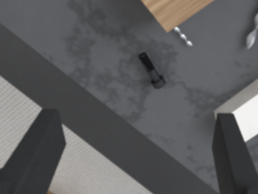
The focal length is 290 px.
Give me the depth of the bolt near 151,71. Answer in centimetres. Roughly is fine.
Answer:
The camera is 26 centimetres from the bolt near 151,71.
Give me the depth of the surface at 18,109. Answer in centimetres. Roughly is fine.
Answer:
The camera is 133 centimetres from the surface at 18,109.
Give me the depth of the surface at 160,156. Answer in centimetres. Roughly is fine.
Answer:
The camera is 33 centimetres from the surface at 160,156.
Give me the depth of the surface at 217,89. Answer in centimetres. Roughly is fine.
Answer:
The camera is 27 centimetres from the surface at 217,89.
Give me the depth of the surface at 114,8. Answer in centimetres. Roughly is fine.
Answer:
The camera is 24 centimetres from the surface at 114,8.
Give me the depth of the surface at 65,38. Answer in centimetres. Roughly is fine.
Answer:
The camera is 26 centimetres from the surface at 65,38.
